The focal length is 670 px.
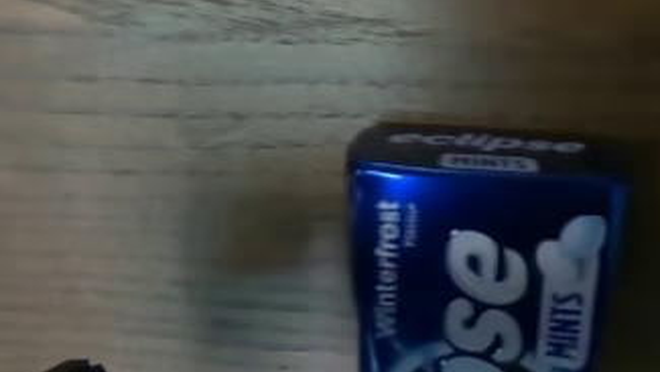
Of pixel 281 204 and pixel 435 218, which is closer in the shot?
pixel 435 218

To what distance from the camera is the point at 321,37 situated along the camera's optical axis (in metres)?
0.110

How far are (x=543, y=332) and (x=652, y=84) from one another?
0.044 meters

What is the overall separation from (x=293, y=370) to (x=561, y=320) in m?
0.057

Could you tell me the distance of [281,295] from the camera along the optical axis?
0.125 metres

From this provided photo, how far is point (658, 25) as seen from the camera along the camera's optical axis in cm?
9.8

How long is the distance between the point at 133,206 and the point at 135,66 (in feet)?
0.083

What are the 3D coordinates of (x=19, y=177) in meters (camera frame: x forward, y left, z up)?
(0.128, 0.054, 0.002)

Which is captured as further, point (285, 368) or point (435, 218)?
point (285, 368)

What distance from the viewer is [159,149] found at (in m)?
0.121

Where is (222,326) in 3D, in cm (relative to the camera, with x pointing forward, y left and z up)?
(12.9, 1.9, -2.6)

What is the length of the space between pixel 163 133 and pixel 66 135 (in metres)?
0.018

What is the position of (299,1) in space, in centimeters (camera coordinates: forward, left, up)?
(10.8, 0.5, 3.0)

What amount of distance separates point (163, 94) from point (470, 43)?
53mm

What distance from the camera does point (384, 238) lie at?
0.306 feet

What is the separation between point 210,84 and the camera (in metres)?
0.116

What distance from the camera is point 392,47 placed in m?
0.108

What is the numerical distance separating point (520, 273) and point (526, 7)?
0.042m

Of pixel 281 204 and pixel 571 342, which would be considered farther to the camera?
pixel 281 204

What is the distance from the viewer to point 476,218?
9.0cm

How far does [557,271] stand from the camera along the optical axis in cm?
8.9
